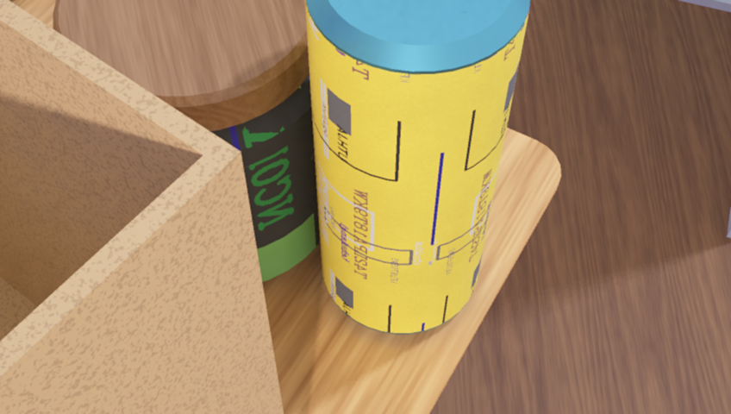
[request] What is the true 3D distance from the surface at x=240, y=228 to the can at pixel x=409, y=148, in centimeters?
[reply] 8.1
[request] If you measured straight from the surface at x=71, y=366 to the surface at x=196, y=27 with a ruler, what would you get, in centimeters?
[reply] 14.3
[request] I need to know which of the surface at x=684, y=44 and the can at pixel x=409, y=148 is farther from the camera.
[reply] surface at x=684, y=44
